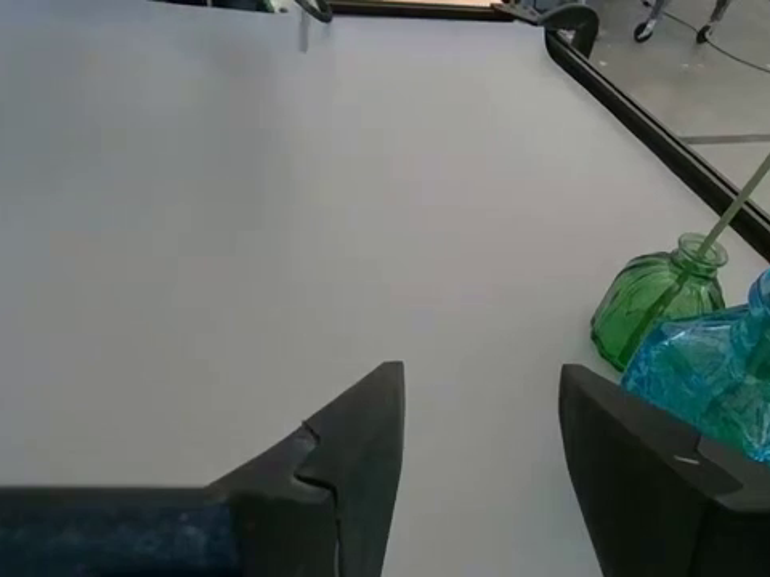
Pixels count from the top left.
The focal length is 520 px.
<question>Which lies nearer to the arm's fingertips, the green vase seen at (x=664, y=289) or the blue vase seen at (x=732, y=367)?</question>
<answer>blue vase</answer>
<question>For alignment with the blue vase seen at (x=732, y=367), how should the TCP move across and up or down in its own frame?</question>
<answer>right by 99 mm; down by 38 mm</answer>
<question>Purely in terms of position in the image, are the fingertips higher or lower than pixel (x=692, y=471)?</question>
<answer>higher</answer>
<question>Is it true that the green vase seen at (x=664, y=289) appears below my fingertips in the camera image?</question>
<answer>no</answer>
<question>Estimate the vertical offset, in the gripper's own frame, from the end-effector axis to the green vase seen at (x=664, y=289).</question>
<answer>down by 43 mm</answer>
